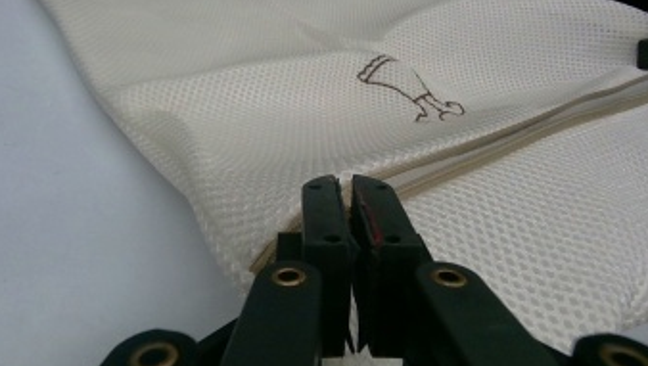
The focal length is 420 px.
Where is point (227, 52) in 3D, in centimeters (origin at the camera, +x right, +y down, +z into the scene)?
(-7.1, -9.5, 30.2)

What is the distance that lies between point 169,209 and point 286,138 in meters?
0.08

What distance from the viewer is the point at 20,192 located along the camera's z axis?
19.5cm

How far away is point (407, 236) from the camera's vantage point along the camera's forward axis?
8.4cm

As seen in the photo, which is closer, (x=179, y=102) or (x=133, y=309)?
(x=133, y=309)

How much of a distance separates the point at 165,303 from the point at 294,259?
0.12 metres

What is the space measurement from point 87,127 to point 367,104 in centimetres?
17.5

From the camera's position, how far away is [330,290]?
8.1 cm

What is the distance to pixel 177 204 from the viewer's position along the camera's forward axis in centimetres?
21.2

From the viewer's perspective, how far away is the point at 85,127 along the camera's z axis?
0.23 metres

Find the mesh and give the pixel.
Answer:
(280,138)

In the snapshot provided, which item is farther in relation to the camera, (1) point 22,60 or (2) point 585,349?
(1) point 22,60

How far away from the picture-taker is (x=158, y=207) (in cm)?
20.8

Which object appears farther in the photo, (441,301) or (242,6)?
(242,6)

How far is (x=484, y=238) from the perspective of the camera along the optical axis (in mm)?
182

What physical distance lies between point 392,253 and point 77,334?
144 mm

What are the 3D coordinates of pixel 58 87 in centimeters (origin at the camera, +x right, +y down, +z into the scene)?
(-16.4, -5.9, 24.8)

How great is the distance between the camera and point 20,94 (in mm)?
238
